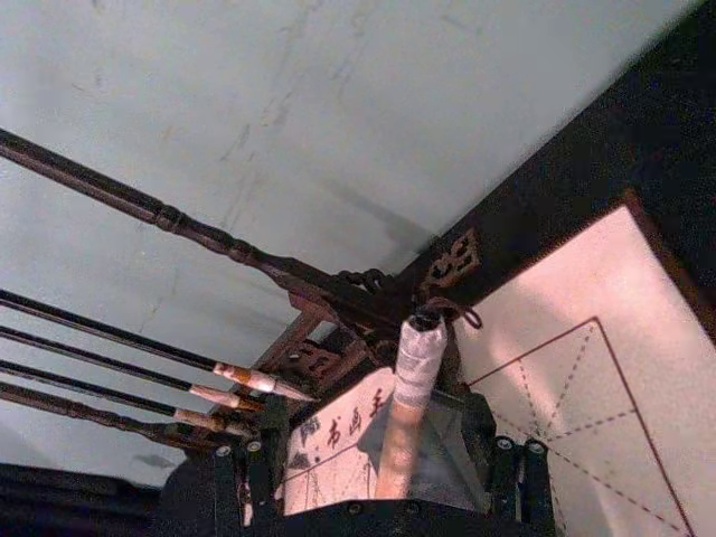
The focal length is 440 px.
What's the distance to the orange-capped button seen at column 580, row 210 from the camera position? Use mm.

I can't find the orange-capped button in this picture.

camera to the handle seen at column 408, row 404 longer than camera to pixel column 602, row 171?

Nope

